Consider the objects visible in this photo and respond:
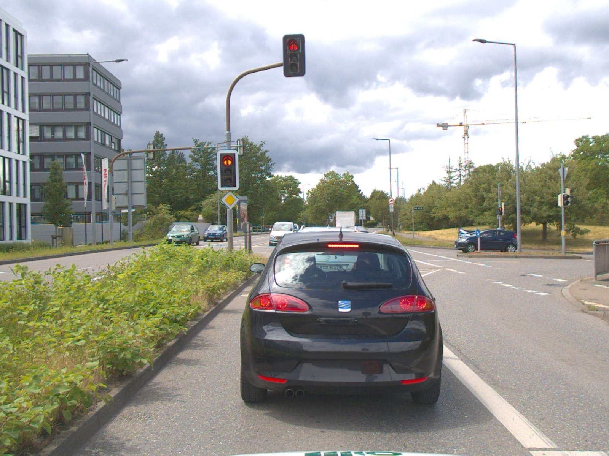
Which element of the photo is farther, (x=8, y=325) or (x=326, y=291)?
(x=8, y=325)

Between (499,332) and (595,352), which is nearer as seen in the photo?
(595,352)

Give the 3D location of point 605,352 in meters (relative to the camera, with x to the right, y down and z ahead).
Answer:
(3.75, 1.48, 7.56)

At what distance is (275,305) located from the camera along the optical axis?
4918 mm

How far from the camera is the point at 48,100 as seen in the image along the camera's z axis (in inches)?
2935

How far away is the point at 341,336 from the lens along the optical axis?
4736 millimetres

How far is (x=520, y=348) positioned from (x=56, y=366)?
5.53 meters

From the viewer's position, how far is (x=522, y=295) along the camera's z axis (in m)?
13.9

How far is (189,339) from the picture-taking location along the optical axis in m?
7.96

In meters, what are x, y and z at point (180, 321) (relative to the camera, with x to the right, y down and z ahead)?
(-1.55, 1.12, 7.78)

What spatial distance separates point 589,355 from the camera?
7.34 metres

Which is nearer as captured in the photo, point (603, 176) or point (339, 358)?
point (339, 358)

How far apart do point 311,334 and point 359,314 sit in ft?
1.32

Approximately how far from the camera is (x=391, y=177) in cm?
6639

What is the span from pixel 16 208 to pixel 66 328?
165 feet

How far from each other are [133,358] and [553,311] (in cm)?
849

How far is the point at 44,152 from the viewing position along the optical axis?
7253 cm

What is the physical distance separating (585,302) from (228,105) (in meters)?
11.3

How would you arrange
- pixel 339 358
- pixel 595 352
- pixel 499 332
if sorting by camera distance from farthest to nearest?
pixel 499 332
pixel 595 352
pixel 339 358

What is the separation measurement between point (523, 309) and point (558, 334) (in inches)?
105

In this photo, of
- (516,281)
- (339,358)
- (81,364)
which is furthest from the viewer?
(516,281)

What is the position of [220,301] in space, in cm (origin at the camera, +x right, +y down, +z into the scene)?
(-153, 128, 1125)

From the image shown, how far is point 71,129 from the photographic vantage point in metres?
73.1
